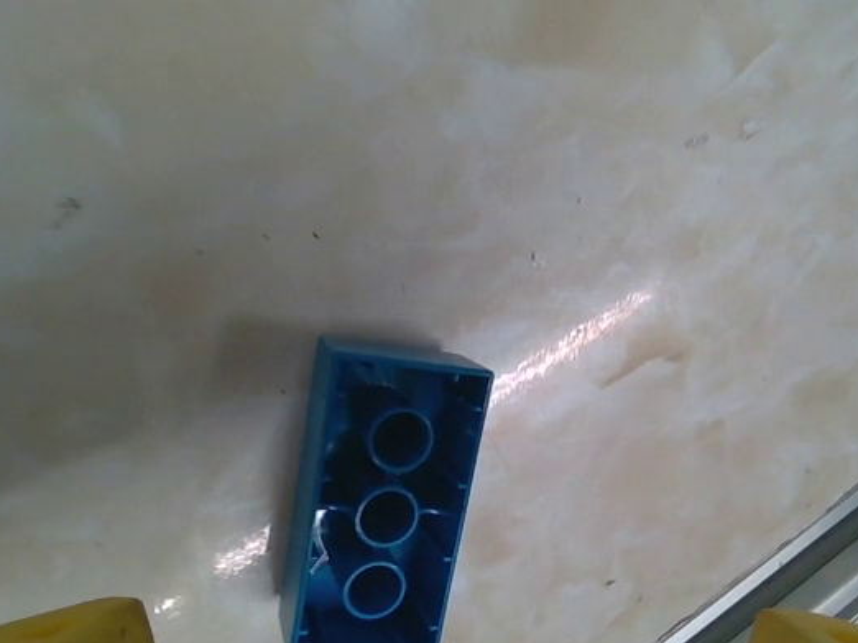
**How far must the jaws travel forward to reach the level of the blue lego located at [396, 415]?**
4.4 cm

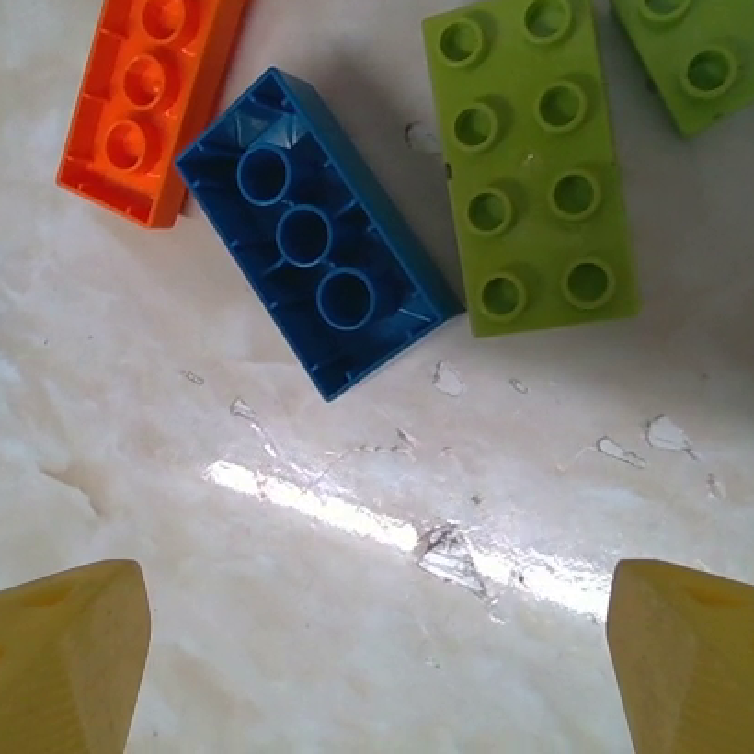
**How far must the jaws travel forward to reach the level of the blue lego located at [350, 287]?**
7.5 cm

